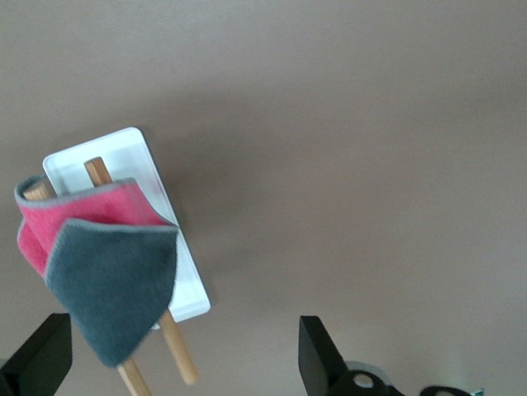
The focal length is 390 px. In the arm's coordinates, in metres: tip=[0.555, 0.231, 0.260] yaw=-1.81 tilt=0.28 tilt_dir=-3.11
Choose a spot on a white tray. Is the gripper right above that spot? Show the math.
White tray: at (125, 153)
Spot straight below the gripper: (181, 150)
Gap right in the image: about -0.058 m
Gap up in the image: about 0.002 m
Image right, in the arm's axes = (cos(yaw), sin(yaw)) = (cos(-1.81), sin(-1.81)) = (-0.237, -0.972)
Image up, in the arm's axes = (-sin(yaw), cos(yaw)) = (0.972, -0.237)
Move = gap right * image right + gap up * image up = -0.058 * (-0.237, -0.972) + 0.002 * (0.972, -0.237) = (0.016, 0.056) m
Goal = tip + move = (0.555, 0.231) + (0.016, 0.056) = (0.571, 0.287) m
Distance to move = sqrt(0.016^2 + 0.056^2) = 0.058 m
Lined up (within 0.02 m)? 0.058 >= 0.02, so no
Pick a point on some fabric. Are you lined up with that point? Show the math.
Fabric: at (103, 249)
Spot straight below the gripper: (181, 150)
Gap right in the image: about -0.062 m
Gap up in the image: about -0.036 m
Image right, in the arm's axes = (cos(yaw), sin(yaw)) = (cos(-1.81), sin(-1.81)) = (-0.237, -0.972)
Image up, in the arm's axes = (-sin(yaw), cos(yaw)) = (0.972, -0.237)
Move = gap right * image right + gap up * image up = -0.062 * (-0.237, -0.972) + (-0.036) * (0.972, -0.237) = (-0.020, 0.069) m
Goal = tip + move = (0.555, 0.231) + (-0.020, 0.069) = (0.535, 0.300) m
Distance to move = sqrt((-0.020)^2 + 0.069^2) = 0.072 m
Lined up (within 0.02 m)? 0.072 >= 0.02, so no
